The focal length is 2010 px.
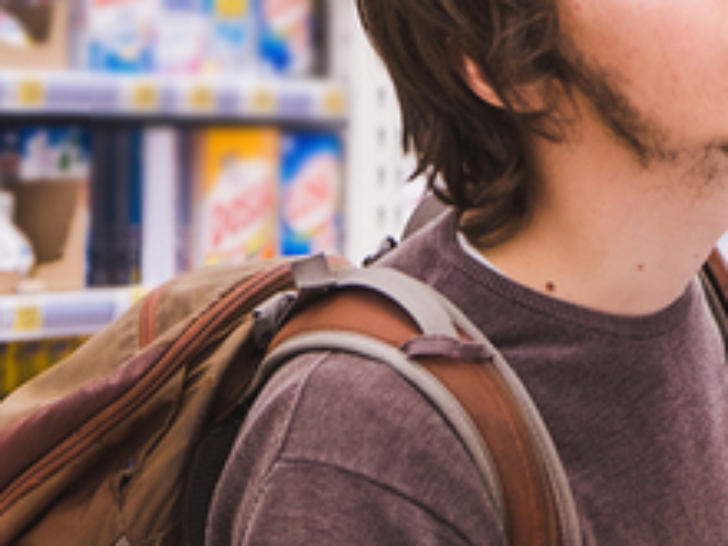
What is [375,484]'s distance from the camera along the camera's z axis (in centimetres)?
120

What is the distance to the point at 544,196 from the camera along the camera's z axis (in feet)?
4.66

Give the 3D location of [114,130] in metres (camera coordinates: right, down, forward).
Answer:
(-0.37, -0.21, 3.08)

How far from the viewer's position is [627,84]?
4.49ft

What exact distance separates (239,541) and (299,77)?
6.61 ft

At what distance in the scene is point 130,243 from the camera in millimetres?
3060

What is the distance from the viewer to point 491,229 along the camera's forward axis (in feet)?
4.70

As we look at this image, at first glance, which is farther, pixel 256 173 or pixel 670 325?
pixel 256 173

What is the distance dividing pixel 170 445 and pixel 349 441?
0.16m

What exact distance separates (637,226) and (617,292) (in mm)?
49

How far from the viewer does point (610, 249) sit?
1392 mm

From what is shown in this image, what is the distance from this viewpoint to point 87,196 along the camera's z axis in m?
3.02

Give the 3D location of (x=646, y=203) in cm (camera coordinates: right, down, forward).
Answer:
(20, -5, 139)

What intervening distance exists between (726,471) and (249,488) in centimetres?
40

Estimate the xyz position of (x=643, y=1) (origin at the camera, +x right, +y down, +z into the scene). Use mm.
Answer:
(189, -184, 1359)

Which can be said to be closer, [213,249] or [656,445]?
[656,445]

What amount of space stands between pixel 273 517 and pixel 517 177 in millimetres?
344

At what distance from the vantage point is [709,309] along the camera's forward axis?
162 centimetres

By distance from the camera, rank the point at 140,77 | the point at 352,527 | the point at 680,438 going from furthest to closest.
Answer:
the point at 140,77 > the point at 680,438 > the point at 352,527

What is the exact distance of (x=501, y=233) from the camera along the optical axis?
56.3 inches

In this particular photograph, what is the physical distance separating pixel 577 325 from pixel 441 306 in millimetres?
112

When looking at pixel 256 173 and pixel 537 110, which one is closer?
pixel 537 110

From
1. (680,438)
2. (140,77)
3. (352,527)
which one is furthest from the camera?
(140,77)
